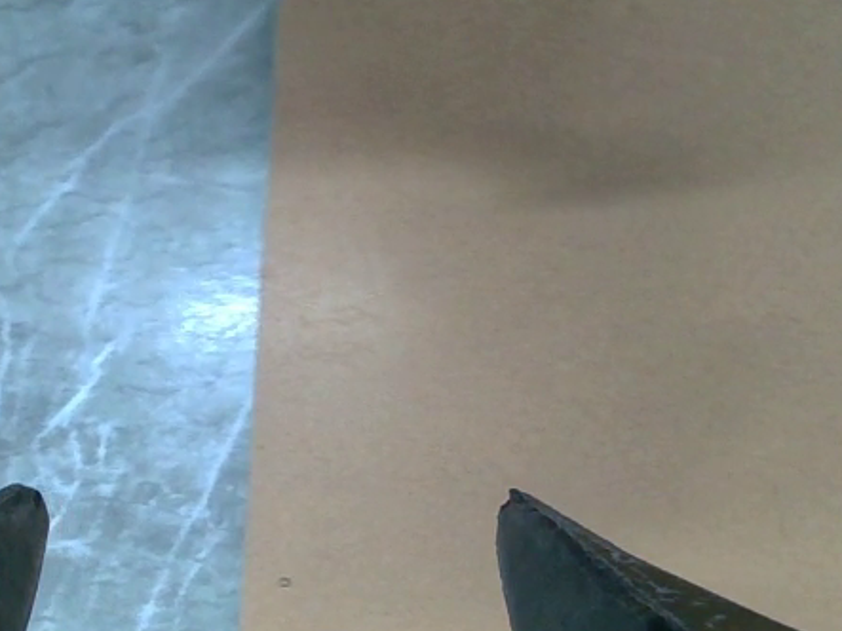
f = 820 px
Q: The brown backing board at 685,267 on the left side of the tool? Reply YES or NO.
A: NO
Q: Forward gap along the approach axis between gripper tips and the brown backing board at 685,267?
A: 8.1 cm
